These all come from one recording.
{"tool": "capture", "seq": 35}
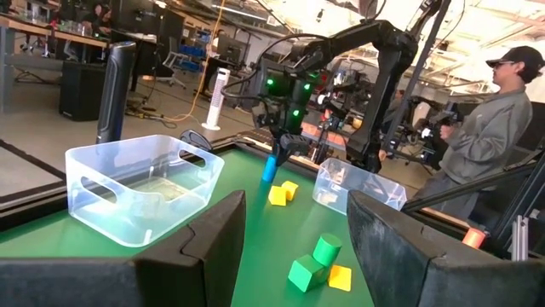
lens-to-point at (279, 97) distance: 22.1 in
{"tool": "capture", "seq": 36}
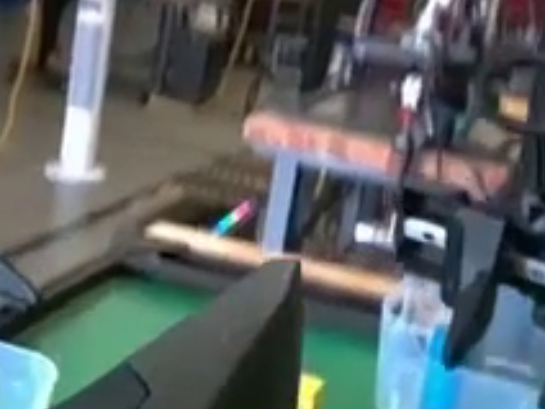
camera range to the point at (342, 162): 72.8 in
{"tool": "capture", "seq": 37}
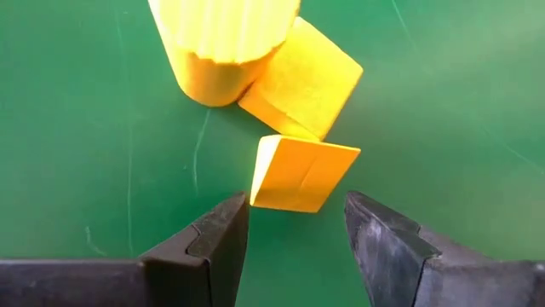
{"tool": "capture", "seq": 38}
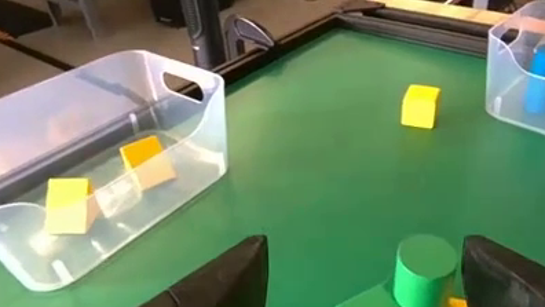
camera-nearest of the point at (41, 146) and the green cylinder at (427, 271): the green cylinder at (427, 271)
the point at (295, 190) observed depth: 14.5 in
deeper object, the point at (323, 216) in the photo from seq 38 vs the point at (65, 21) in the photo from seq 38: the point at (65, 21) in the photo from seq 38
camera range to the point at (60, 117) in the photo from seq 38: 16.0 in
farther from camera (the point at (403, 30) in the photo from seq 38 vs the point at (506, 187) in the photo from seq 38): the point at (403, 30) in the photo from seq 38
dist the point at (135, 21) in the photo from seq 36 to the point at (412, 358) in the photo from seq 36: 194.5 in
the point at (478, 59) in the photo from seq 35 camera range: 160.1 in
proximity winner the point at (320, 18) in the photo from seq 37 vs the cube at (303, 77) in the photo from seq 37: the cube at (303, 77) in the photo from seq 37
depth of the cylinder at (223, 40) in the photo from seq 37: 2.1 in
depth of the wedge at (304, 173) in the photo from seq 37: 3.8 in
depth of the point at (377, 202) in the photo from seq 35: 3.8 in
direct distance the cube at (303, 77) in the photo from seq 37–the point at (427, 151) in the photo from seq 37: 3.5 in
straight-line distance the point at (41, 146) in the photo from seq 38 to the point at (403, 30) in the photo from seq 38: 17.8 in
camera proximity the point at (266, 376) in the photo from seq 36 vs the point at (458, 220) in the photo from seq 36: the point at (266, 376) in the photo from seq 36
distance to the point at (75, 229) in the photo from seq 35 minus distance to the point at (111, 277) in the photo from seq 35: 11.7 in
